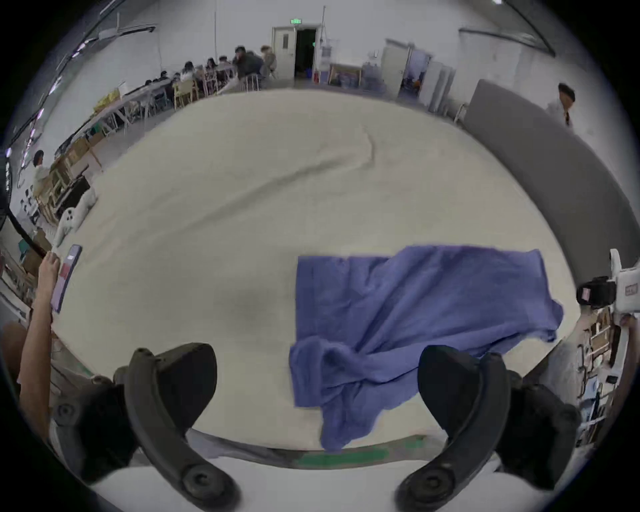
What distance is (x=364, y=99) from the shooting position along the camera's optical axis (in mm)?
843

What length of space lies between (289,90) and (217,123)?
690mm

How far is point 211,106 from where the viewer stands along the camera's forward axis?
0.663 m

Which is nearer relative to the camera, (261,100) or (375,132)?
(375,132)

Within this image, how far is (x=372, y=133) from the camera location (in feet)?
1.532

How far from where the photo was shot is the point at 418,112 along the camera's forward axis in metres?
0.876

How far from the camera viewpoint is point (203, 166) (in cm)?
31.7

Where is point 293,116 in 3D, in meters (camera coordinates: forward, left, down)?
(0.509, 0.087, -0.464)

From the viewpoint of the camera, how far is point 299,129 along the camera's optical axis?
435 millimetres

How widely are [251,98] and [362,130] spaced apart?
708mm

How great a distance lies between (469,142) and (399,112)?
1.468ft

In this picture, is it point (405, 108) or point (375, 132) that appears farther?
point (405, 108)

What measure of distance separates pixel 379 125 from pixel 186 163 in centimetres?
60.3

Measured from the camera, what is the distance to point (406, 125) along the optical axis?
604 millimetres

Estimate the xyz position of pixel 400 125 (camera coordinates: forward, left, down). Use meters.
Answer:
(0.583, -0.313, -0.517)

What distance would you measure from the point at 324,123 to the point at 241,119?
28.4 centimetres

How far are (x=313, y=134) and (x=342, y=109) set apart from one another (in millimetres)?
359

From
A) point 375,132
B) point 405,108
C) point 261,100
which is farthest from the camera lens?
point 405,108

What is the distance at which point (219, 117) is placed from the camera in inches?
20.37

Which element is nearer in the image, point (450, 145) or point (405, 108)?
point (450, 145)

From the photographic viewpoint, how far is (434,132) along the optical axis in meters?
0.642

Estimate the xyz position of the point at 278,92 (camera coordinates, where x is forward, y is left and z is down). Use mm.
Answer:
(803, 242, -949)

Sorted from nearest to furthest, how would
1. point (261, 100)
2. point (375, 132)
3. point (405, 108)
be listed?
1. point (375, 132)
2. point (261, 100)
3. point (405, 108)
